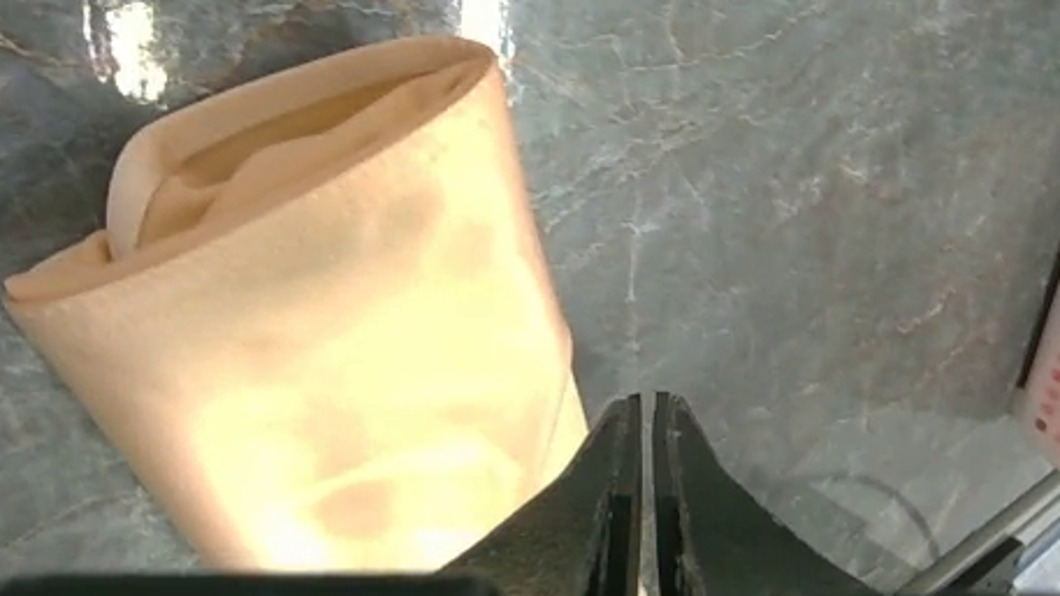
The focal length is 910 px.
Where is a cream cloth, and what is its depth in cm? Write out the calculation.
Pixel: (309, 332)
Edge pixels: (76, 393), (547, 269)
Apparent size = sqrt((547 - 76)^2 + (393 - 269)^2) = 487 px
Physical size: about 8.8 cm
Depth = focal length * physical size / apparent size = 910 * 8.8 / 487 = 16.4 cm
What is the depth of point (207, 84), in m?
0.159
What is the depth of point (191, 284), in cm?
14.0
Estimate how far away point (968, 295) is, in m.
0.427
